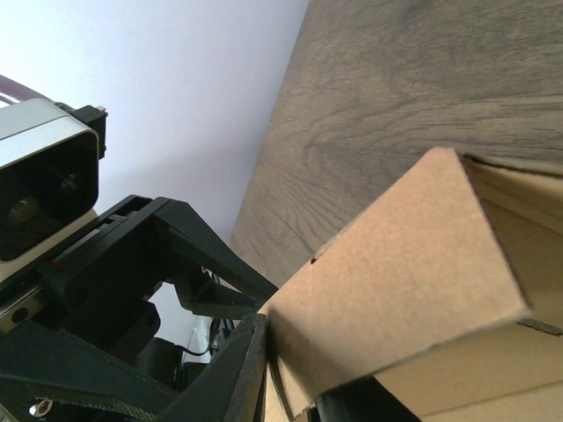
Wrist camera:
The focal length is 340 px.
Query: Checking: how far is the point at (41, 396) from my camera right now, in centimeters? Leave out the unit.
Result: 11.4
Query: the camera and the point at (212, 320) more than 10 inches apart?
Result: yes
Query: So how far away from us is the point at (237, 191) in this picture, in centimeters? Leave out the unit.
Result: 70.6
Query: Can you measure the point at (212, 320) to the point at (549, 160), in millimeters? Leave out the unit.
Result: 575
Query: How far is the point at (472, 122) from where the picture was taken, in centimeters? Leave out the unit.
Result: 20.9
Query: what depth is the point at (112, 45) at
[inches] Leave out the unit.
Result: 22.7
